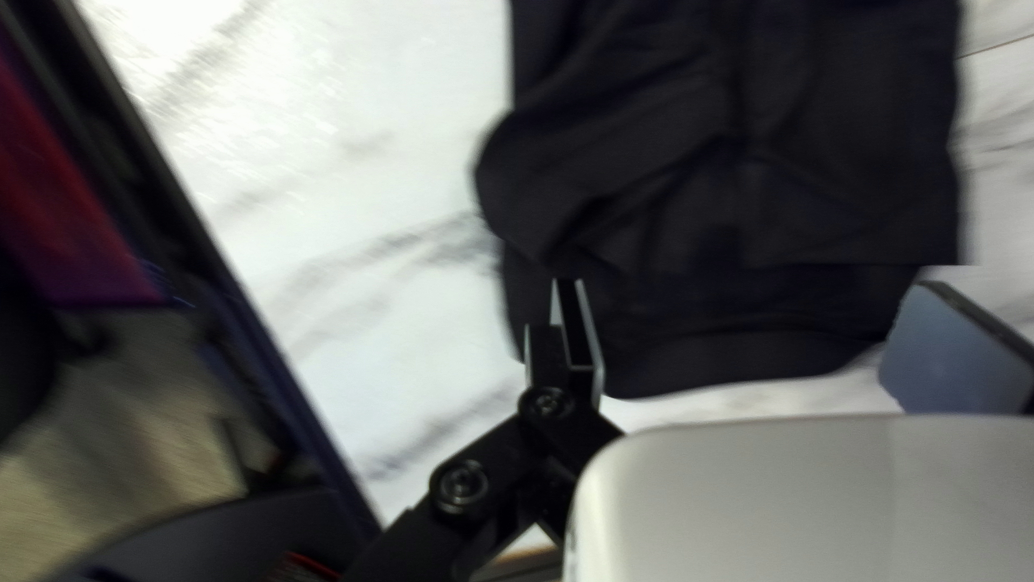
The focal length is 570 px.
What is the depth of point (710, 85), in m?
0.290
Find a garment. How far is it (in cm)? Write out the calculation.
Pixel: (716, 172)
Edge pixels: (479, 198), (957, 198)
Size in the image = 957 − 479 = 478 px
Physical size ≈ 27.9 cm
Distance = focal length × physical size ÷ size in the image = 570 × 27.9 ÷ 478 = 33.3 cm
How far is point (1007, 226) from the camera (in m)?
0.359
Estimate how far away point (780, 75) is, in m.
0.292
